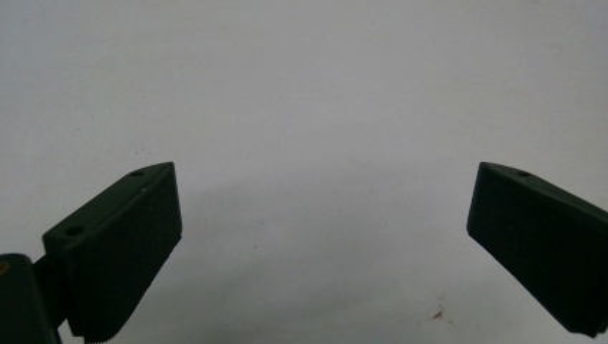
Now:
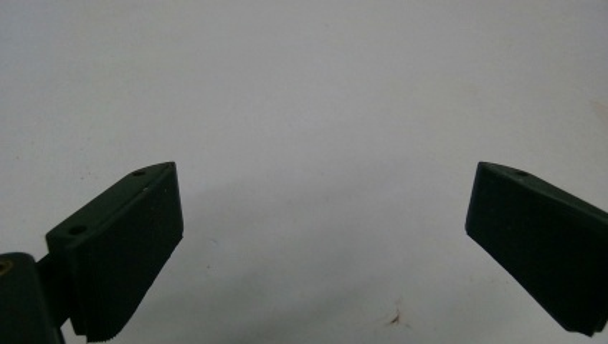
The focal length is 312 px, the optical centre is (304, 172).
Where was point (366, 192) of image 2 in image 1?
[408, 189]
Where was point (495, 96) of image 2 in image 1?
[541, 106]
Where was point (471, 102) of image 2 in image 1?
[515, 110]
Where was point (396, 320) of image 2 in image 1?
[439, 315]
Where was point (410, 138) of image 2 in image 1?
[454, 140]
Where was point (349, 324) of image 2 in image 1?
[389, 316]
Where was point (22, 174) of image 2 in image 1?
[81, 144]
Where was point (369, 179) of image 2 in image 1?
[411, 177]
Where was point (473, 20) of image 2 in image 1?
[520, 29]
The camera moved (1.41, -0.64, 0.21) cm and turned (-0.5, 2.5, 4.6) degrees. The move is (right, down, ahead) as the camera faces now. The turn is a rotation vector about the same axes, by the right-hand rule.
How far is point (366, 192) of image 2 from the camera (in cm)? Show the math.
In image 1: (408, 189)
Lens distortion: small
With the camera's turn undone = (408, 189) rotated by (0.5, -2.5, -4.6) degrees = (394, 178)
Disparity in x = 394 - 366 = 28 px
Pixels from centre = 394 - 304 = 90 px
Depth = (focal length × move right - pixels from centre × move ahead) / disparity = (312 × 1.41 - 90 × 0.21) / 28 = (439.92 - 18.9) / 28 = 421.02 / 28 = 15.0 cm
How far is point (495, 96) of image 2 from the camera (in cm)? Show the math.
In image 1: (541, 106)
Lens distortion: small
With the camera's turn undone = (541, 106) rotated by (0.5, -2.5, -4.6) degrees = (515, 87)
Disparity in x = 515 - 495 = 20 px
Pixels from centre = 515 - 304 = 211 px
Depth = (focal length × move right - pixels from centre × move ahead) / disparity = (312 × 1.41 - 211 × 0.21) / 20 = (439.92 - 44.31) / 20 = 395.61 / 20 = 19.8 cm
